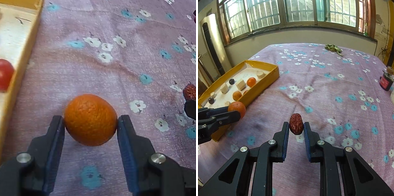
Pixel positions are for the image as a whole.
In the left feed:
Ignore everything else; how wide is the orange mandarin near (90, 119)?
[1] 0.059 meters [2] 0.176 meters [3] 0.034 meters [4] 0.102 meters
[3] 0.034 meters
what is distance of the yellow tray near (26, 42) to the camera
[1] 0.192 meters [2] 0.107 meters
[1] 0.192 meters
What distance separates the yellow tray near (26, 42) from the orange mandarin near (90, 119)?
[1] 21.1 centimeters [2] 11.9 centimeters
[2] 11.9 centimeters
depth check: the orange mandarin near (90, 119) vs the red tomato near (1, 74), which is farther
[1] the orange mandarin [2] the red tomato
[2] the red tomato
